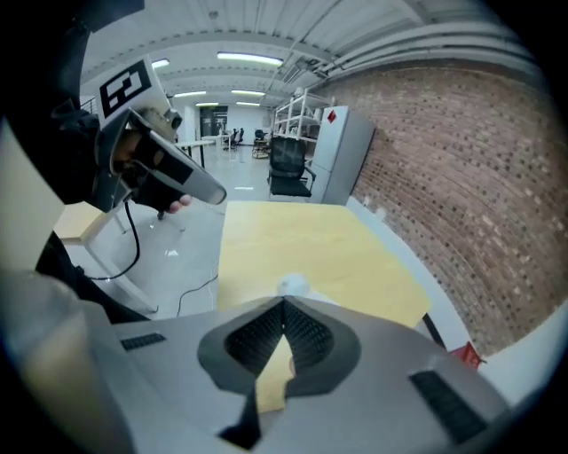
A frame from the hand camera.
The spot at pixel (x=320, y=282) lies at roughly 0.3 m from the camera.
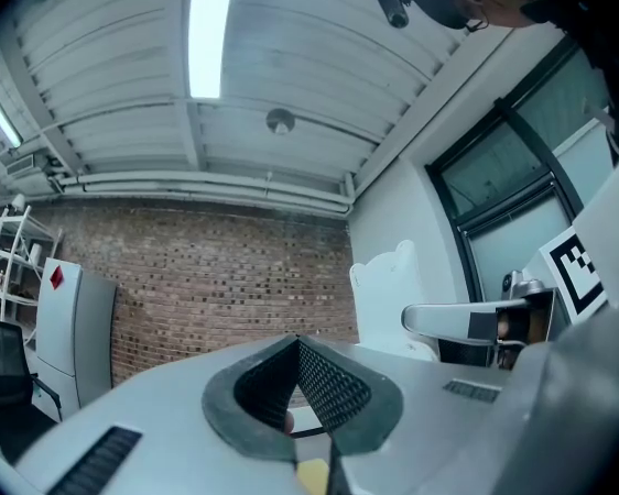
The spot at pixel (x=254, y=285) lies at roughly 1.5 m from the camera.
